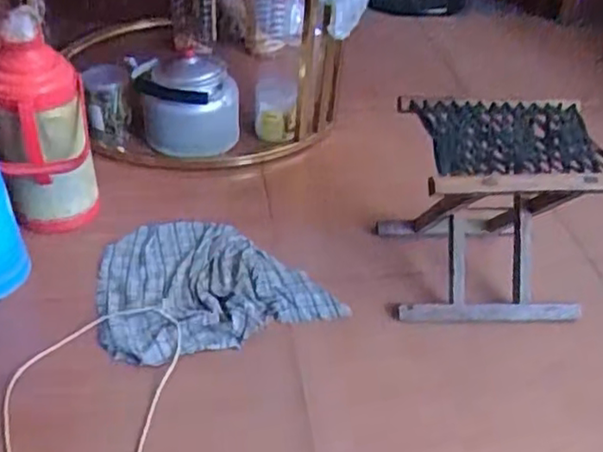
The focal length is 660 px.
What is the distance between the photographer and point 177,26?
5.825 feet

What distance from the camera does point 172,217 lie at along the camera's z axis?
4.211 feet

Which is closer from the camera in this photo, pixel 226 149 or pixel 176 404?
pixel 176 404

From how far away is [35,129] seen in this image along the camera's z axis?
1043 millimetres

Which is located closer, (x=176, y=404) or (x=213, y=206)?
(x=176, y=404)

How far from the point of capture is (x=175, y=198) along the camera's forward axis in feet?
4.28

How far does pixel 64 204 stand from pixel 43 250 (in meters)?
0.09

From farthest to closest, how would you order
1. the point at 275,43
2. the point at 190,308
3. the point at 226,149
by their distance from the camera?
the point at 275,43 → the point at 226,149 → the point at 190,308

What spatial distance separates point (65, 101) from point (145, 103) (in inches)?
10.18

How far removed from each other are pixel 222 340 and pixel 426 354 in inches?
12.84

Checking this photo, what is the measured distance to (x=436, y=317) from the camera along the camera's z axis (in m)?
1.09

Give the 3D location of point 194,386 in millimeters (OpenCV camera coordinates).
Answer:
(-159, 238, 975)

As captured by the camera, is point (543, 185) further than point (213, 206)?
No

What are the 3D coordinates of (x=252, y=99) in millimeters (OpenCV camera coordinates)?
(-115, -294, 1526)

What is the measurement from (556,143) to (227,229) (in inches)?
23.46

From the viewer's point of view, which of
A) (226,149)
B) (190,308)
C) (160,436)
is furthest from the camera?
(226,149)

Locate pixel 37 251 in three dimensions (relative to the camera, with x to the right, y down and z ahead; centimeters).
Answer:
(-47.9, 4.6, 118.9)

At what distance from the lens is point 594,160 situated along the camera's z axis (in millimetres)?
986

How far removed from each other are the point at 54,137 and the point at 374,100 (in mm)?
821

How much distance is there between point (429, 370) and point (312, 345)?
0.610 ft

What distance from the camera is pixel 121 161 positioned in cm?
133.7

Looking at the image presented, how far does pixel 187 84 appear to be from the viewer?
1338mm

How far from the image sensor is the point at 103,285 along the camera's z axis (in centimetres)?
112.8
